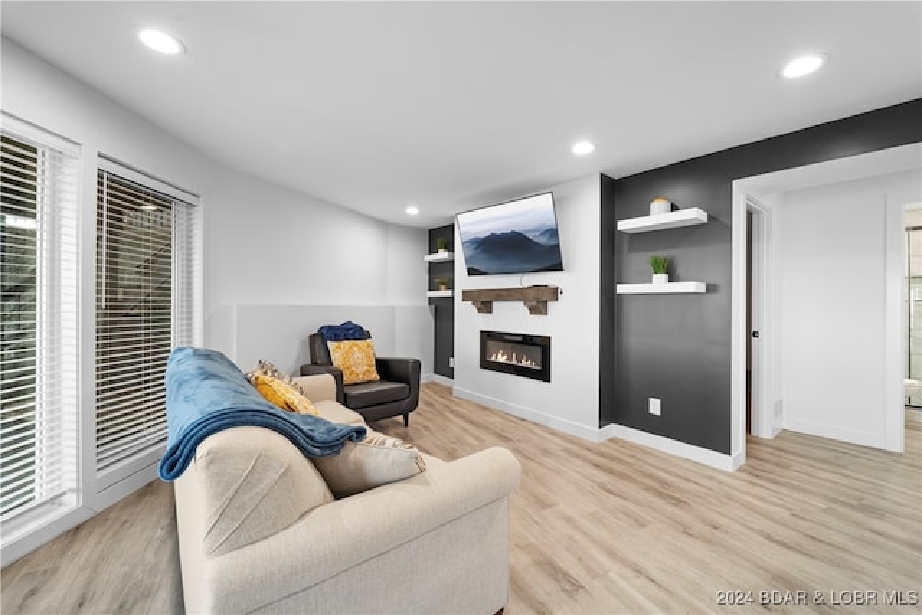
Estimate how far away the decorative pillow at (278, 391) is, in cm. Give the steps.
Endpoints: (255, 365), (318, 415)
Real size ~ 40.0 cm
Apparent size = sqrt((318 - 255)**2 + (415 - 365)**2) = 80 px
Focal length ~ 400 px
Distance = focal length * real size / apparent size = 400 * 40.0 / 80 = 200.0 cm
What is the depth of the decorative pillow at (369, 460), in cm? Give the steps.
Endpoints: (331, 492), (416, 447)
Real size ~ 31.4 cm
Apparent size = sqrt((416 - 331)**2 + (492 - 447)**2) = 96 px
Distance = focal length * real size / apparent size = 400 * 31.4 / 96 = 130.8 cm
